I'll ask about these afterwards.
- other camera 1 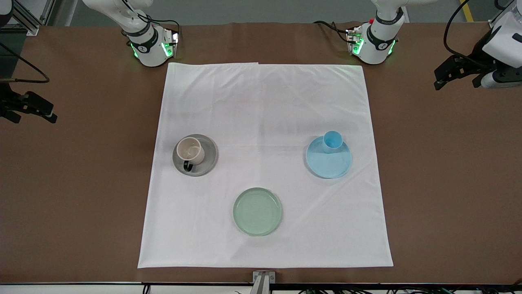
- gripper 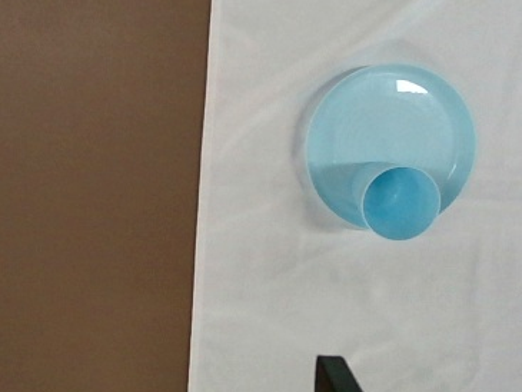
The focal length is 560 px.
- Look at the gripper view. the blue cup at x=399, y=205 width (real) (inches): 3.1
